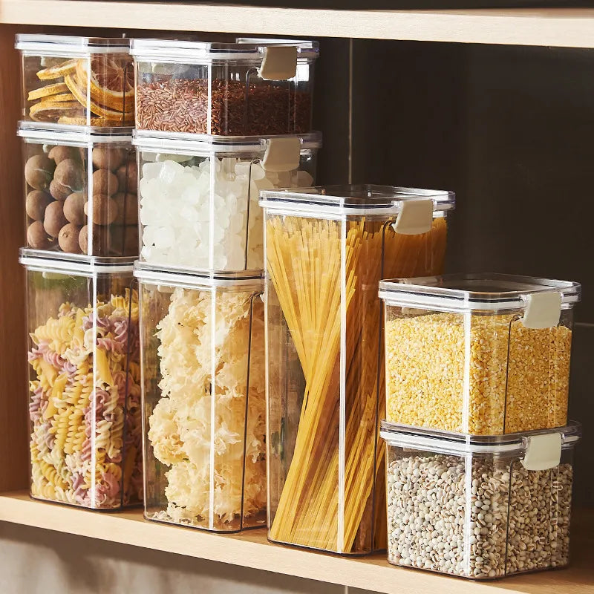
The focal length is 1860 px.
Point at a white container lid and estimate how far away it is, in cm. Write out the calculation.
Position in the image: (474, 292)
Edge pixels: (379, 292), (580, 291)
Size in pixels = √((580 − 379)² + (292 − 291)²) = 201 px
Real size ≈ 13.7 cm
Distance = focal length × real size / size in pixels = 1860 × 13.7 / 201 = 126.8 cm
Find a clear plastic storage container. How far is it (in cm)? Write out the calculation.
Position in the image: (334, 352)
Edge pixels: (313, 545), (355, 185)
Size in pixels = √((355 − 313)² + (545 − 185)²) = 362 px
Real size ≈ 25.8 cm
Distance = focal length × real size / size in pixels = 1860 × 25.8 / 362 = 132.6 cm
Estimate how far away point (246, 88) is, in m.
1.359
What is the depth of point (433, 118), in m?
1.475
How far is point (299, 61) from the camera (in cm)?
139.3
